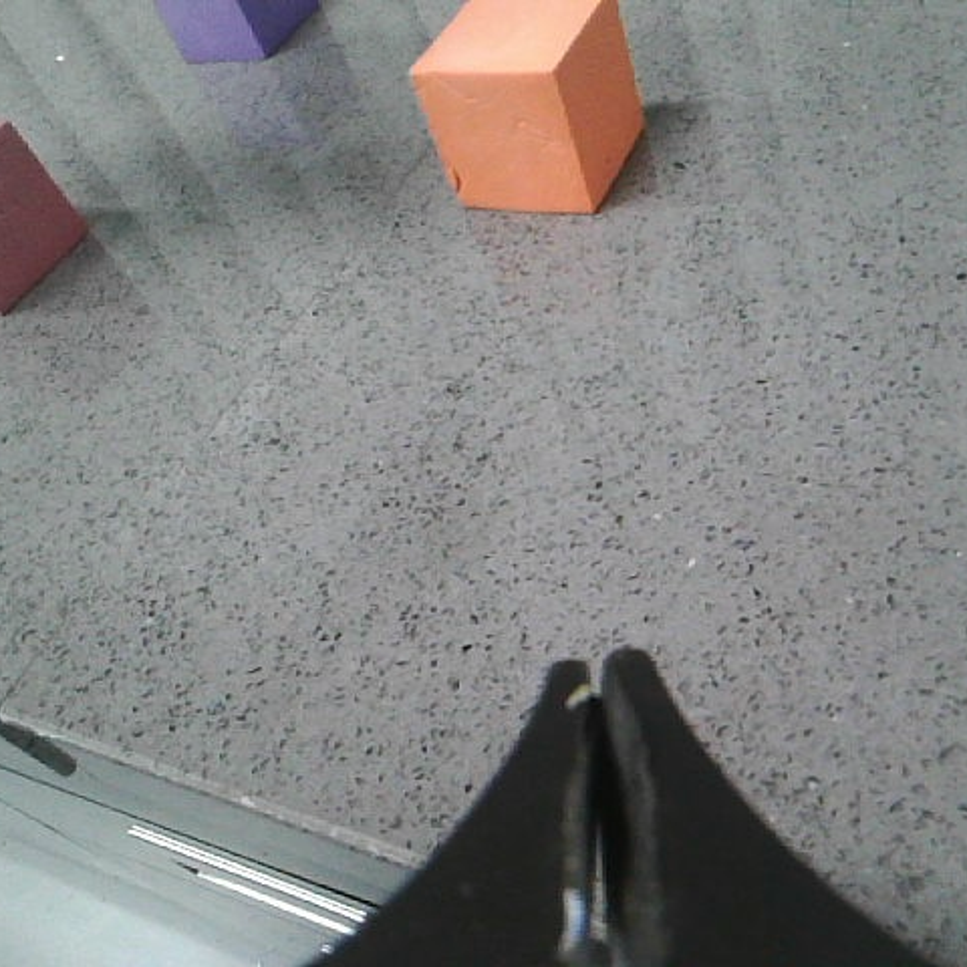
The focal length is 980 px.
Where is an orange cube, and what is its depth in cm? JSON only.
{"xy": [524, 85], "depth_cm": 33.9}
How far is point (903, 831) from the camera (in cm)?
20.0
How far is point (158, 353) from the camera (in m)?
0.385
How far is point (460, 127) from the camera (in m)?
0.366
